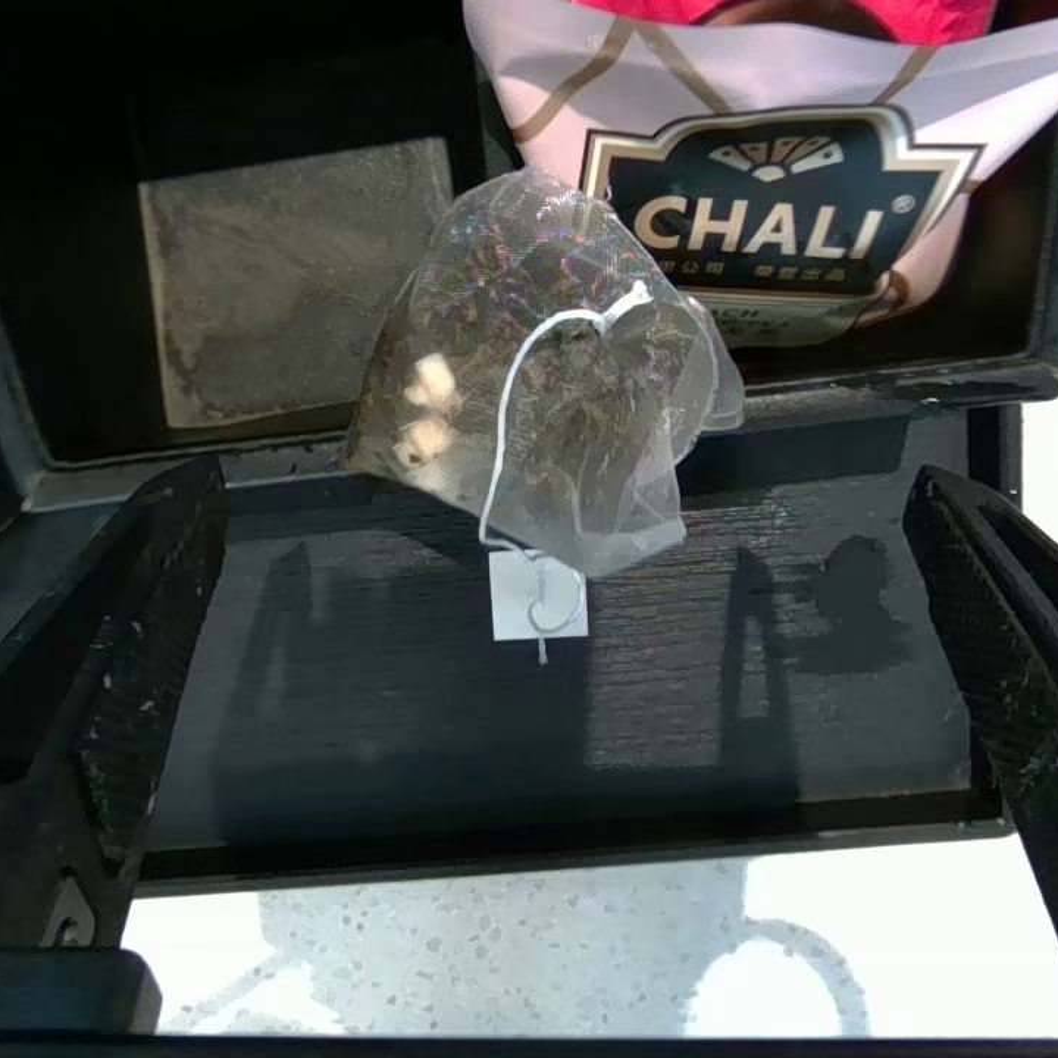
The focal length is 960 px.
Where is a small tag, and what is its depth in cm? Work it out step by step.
Location: (512, 570)
Opposite edges: (491, 595), (584, 591)
Apparent span = √((584 − 491)² + (595 − 591)²) = 93 px
Real span ≈ 2.0 cm
Distance from the camera = focal length × real span ÷ apparent span = 960 × 2.0 ÷ 93 = 20.6 cm
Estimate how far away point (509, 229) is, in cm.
11.8
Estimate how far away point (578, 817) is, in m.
0.219
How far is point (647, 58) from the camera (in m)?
0.110
